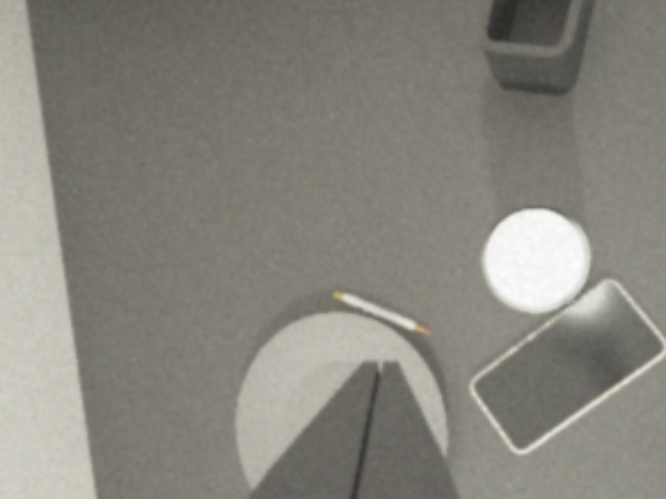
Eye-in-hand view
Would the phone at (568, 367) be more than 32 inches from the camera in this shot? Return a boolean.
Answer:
false
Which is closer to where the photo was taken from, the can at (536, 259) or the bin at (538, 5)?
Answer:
can
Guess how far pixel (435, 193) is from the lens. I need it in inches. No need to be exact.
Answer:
20
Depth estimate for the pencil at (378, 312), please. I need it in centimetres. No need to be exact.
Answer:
52
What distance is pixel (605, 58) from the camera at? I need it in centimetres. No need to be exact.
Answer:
45
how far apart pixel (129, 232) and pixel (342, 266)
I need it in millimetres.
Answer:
265
